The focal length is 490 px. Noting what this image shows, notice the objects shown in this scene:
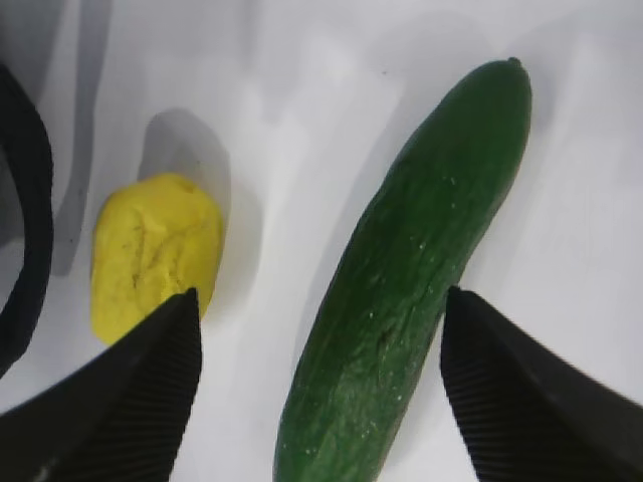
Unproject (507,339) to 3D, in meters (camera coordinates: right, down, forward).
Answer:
(0.035, 0.022, 0.093)

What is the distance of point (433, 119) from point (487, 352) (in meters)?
0.084

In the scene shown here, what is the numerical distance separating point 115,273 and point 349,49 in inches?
4.65

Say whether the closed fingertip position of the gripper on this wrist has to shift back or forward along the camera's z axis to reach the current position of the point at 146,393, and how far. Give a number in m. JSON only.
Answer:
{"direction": "back", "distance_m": 0.033}

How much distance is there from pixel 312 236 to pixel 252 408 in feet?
0.269

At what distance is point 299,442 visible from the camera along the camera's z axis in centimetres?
15.7

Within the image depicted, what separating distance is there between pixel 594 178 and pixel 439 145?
65 mm

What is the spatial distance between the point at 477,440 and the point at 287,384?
0.121 m

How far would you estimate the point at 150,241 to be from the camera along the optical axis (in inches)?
6.50

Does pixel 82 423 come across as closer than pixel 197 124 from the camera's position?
Yes

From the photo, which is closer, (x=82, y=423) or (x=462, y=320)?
(x=82, y=423)

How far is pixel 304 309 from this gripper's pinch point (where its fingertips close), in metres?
0.082

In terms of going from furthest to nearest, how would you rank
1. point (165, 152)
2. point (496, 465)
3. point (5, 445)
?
point (165, 152) > point (496, 465) > point (5, 445)

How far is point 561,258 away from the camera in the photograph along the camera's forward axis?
178 mm

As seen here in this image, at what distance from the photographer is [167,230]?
0.166 m

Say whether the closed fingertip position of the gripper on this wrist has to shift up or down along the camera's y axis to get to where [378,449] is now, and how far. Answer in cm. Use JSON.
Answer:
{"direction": "down", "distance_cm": 4.6}

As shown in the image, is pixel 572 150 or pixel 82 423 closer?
pixel 82 423

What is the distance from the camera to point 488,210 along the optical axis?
0.148 meters

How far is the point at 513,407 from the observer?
8.3cm

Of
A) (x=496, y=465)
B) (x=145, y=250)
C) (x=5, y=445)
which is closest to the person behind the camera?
(x=5, y=445)

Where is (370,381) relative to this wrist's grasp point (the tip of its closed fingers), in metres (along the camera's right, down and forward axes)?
(0.015, 0.022, 0.027)

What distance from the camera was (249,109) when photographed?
20.3cm

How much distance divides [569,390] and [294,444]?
0.104 metres

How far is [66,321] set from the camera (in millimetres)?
239

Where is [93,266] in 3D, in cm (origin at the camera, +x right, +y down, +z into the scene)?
(-8.1, 1.5, 17.5)

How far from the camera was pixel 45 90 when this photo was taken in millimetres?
229

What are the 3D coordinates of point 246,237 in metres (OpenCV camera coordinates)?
(-0.032, 0.006, 0.207)
